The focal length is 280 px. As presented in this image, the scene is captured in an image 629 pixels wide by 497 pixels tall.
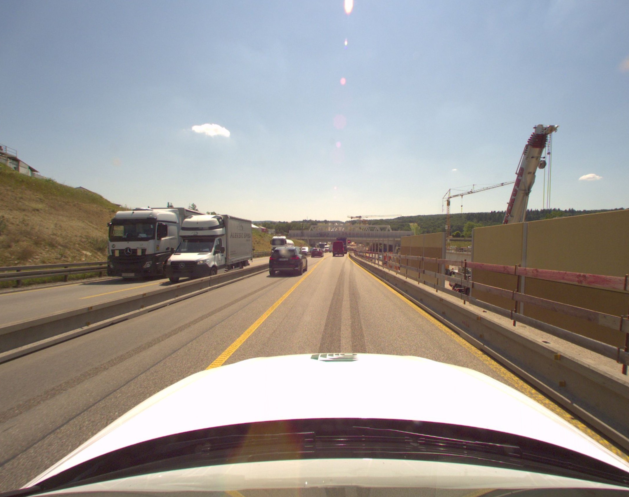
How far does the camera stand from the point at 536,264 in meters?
11.7

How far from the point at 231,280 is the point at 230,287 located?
164 cm

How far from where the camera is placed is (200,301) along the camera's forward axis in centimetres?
856

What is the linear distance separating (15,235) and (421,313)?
23.2 meters

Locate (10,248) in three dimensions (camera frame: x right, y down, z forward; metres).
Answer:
(-16.90, -0.02, 16.81)

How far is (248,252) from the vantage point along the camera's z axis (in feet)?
61.7

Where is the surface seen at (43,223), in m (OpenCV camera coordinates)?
(-19.33, -1.78, 21.47)

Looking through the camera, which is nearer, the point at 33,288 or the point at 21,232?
the point at 33,288

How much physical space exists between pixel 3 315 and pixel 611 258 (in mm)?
17149

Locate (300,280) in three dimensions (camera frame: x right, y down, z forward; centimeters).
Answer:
(-62, 150, 1379)

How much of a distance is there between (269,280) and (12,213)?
1964 cm

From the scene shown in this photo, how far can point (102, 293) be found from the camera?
424 inches

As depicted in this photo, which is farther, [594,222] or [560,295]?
[560,295]

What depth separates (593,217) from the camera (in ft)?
29.7

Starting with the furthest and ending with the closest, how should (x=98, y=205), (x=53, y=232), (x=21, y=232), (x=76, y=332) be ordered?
(x=98, y=205) > (x=53, y=232) > (x=21, y=232) > (x=76, y=332)

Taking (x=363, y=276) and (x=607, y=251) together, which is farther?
(x=363, y=276)

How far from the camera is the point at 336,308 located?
23.6 ft

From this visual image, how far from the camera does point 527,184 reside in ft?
66.3

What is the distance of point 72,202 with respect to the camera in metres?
27.7

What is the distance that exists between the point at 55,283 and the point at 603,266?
2180cm

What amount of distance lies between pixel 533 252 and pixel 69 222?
3175cm

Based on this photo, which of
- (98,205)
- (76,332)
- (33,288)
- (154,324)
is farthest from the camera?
(98,205)

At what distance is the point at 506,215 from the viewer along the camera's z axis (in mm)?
22372
